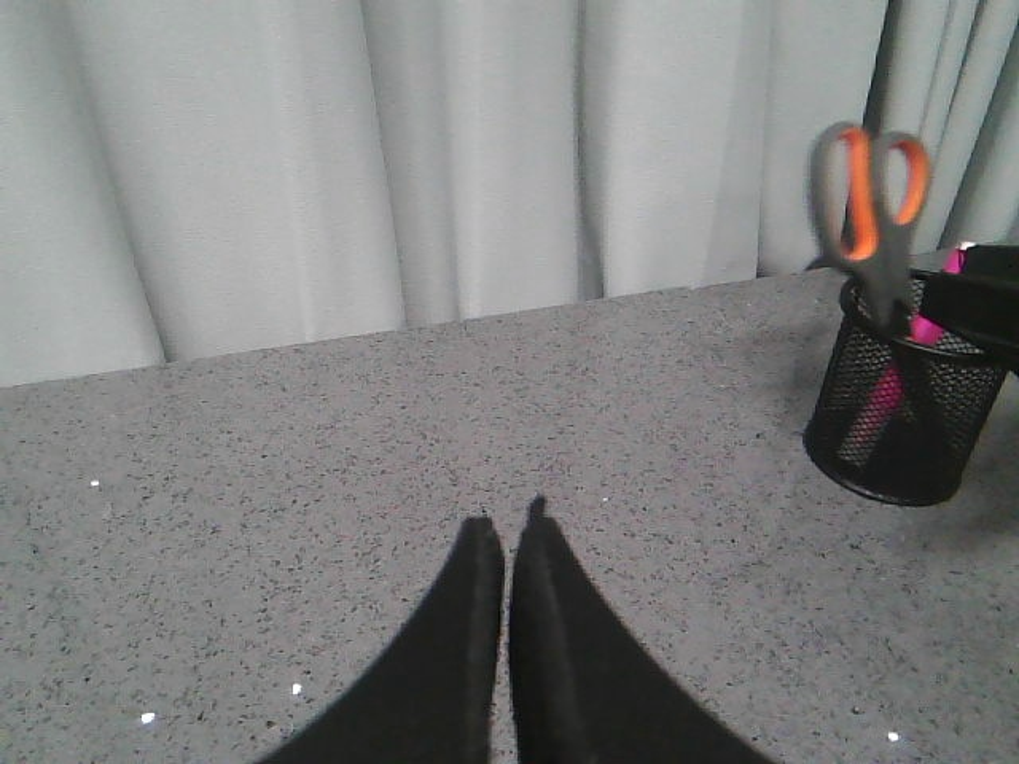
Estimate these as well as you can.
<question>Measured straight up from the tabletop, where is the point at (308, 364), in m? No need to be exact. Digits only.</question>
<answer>0.00</answer>
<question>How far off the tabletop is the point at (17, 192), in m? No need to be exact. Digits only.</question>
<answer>0.12</answer>
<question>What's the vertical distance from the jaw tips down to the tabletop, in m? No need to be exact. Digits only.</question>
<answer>0.20</answer>
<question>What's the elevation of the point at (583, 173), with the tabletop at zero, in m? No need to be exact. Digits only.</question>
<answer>0.09</answer>
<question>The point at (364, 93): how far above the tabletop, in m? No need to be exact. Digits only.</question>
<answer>0.16</answer>
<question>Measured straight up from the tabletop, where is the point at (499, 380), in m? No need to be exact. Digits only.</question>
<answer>0.00</answer>
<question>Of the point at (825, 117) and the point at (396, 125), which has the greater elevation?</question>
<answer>point at (396, 125)</answer>
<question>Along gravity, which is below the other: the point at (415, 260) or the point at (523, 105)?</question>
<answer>point at (415, 260)</answer>
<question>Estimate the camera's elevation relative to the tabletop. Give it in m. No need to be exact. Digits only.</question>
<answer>0.29</answer>
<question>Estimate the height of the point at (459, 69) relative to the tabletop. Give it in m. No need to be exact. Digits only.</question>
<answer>0.17</answer>
